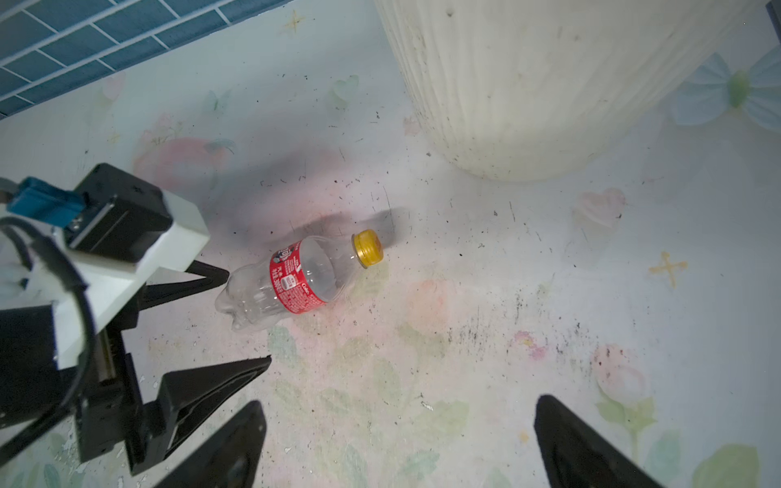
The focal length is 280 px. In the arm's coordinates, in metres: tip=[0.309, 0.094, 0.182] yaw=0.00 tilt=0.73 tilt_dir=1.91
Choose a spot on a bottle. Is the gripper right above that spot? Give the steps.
Bottle: at (295, 279)
Going straight down, the gripper lands at: (446, 353)
Gap right in the picture ≈ -0.119 m
Gap up in the picture ≈ 0.061 m
Picture right, in the arm's axes = (cos(yaw), sin(yaw)) = (cos(0.00), sin(0.00)) = (1.000, 0.000)
Picture up, in the arm's axes = (-sin(yaw), cos(yaw)) = (0.000, 1.000)
Move = gap right × picture right + gap up × picture up = -0.119 × (1.000, 0.000) + 0.061 × (0.000, 1.000) = (-0.119, 0.061) m
Goal = tip + move = (0.309, 0.094) + (-0.119, 0.061) = (0.190, 0.155) m
Distance to move = √((-0.119)² + 0.061²) = 0.134 m
Lined up (within 0.02 m)? 0.134 ≥ 0.02, so no
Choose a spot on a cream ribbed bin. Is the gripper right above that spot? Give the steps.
Cream ribbed bin: at (527, 84)
Going straight down, the gripper lands at: (446, 353)
Gap right in the picture ≈ 0.061 m
Gap up in the picture ≈ 0.136 m
Picture right, in the arm's axes = (cos(yaw), sin(yaw)) = (cos(0.00), sin(0.00)) = (1.000, 0.000)
Picture up, in the arm's axes = (-sin(yaw), cos(yaw)) = (0.000, 1.000)
Move = gap right × picture right + gap up × picture up = 0.061 × (1.000, 0.000) + 0.136 × (0.000, 1.000) = (0.061, 0.136) m
Goal = tip + move = (0.309, 0.094) + (0.061, 0.136) = (0.370, 0.230) m
Distance to move = √(0.061² + 0.136²) = 0.149 m
Lined up (within 0.02 m)? 0.149 ≥ 0.02, so no
